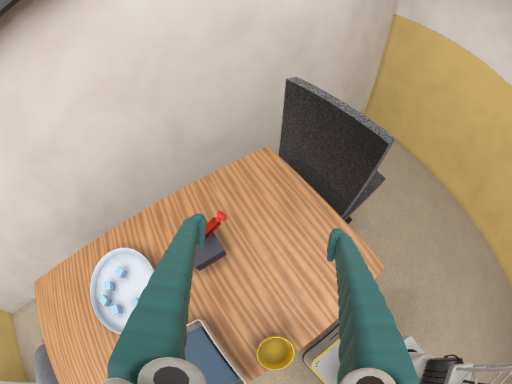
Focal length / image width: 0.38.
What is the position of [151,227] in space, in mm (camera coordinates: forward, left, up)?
(617, 372, -126)

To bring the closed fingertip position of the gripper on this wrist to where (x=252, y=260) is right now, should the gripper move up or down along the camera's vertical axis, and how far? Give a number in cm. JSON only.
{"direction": "down", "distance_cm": 13.6}

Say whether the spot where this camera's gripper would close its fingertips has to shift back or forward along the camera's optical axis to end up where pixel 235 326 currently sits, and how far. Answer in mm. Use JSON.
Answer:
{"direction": "forward", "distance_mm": 150}

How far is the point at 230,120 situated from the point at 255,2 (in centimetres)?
76.3

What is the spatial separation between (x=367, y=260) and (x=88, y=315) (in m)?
0.99

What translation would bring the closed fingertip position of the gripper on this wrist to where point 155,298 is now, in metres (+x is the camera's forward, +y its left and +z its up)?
(-0.223, 0.063, 0.021)

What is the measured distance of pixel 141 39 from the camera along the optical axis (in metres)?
0.55

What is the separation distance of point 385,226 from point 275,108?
133.6 centimetres

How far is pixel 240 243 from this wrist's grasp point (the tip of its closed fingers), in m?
0.32

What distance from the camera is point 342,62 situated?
1.35 metres

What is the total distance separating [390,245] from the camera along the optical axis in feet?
4.26

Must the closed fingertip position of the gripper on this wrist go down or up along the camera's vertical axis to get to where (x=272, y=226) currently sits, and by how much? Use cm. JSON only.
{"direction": "down", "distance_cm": 4.3}

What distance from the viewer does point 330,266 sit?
0.54m

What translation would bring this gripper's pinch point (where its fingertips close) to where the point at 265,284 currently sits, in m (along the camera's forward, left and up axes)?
(0.222, -0.010, -0.197)

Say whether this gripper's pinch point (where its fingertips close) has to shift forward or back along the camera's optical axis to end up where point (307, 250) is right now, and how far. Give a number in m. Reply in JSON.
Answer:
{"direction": "forward", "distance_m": 0.279}

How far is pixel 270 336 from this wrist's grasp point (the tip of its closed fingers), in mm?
330

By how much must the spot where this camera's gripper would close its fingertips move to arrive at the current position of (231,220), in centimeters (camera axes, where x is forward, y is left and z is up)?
(34.2, 9.9, -2.5)

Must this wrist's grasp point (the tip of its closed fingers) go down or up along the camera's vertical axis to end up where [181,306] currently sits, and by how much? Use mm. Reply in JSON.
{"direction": "up", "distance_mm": 17}

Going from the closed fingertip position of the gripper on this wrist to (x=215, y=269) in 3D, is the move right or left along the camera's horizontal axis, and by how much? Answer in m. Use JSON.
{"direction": "left", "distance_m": 0.138}

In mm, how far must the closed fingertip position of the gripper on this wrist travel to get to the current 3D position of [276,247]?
309
